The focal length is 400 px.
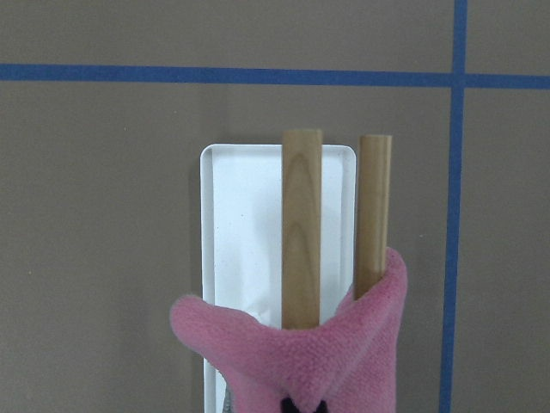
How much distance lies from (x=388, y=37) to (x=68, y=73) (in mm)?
212

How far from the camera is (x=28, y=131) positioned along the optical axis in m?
0.248

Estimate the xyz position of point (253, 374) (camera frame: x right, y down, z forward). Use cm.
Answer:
(-0.9, 6.4, 15.5)

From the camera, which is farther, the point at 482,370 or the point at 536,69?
the point at 482,370

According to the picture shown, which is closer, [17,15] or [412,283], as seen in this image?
[17,15]

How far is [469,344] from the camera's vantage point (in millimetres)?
317

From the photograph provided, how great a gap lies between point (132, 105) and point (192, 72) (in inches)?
1.73

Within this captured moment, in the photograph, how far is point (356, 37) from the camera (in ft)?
0.901

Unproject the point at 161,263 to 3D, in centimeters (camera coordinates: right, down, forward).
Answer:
(-7.7, 3.7, 27.1)

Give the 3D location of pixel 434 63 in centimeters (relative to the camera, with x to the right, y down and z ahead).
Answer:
(11.4, -10.4, 28.6)

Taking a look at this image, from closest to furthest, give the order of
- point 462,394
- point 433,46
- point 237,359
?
point 237,359
point 433,46
point 462,394

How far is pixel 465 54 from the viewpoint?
0.289 metres

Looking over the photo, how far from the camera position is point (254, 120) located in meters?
0.270

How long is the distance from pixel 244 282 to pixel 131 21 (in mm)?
185

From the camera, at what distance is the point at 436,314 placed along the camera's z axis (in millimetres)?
309

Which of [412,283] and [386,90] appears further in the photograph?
[412,283]

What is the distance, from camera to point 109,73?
0.826ft

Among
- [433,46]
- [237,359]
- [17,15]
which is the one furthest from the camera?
[433,46]

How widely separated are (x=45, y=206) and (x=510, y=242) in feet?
1.105

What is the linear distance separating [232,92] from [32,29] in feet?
0.413

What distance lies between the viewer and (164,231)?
268 millimetres

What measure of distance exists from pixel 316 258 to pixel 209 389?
0.187m

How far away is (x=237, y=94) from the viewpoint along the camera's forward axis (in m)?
0.266
